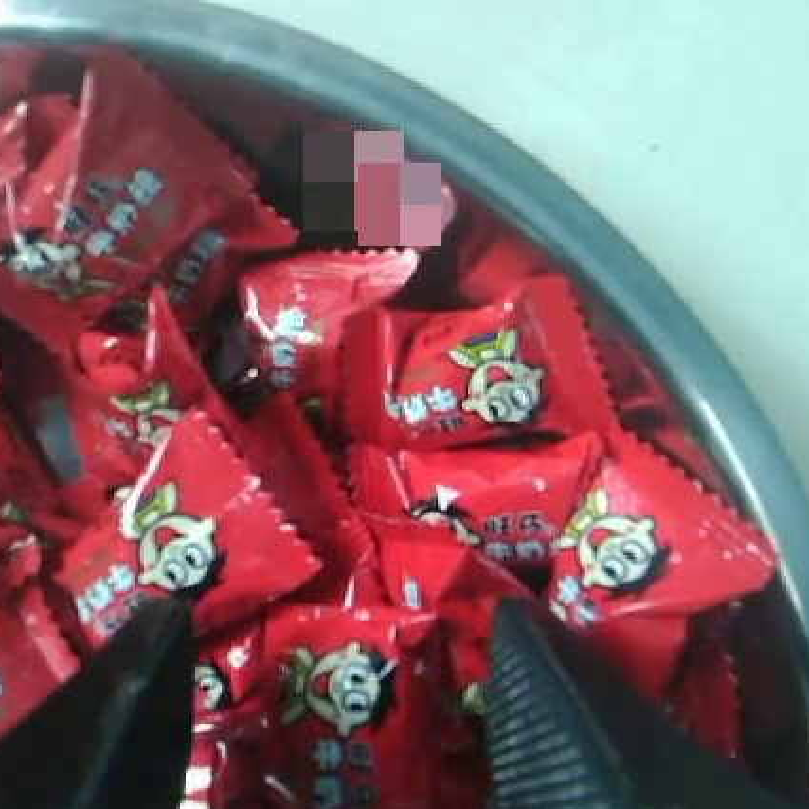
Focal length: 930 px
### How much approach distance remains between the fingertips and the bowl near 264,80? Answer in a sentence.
That'd be 1.2in.

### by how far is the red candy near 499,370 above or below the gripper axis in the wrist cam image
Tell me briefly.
Looks like 1.2in up.

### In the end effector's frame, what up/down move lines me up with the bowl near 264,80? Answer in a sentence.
Move the gripper 2.8in up.

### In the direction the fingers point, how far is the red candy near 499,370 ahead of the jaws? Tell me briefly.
Still 1.0in.

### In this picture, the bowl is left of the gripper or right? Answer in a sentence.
That's left.

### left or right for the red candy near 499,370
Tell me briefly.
Looks like right.

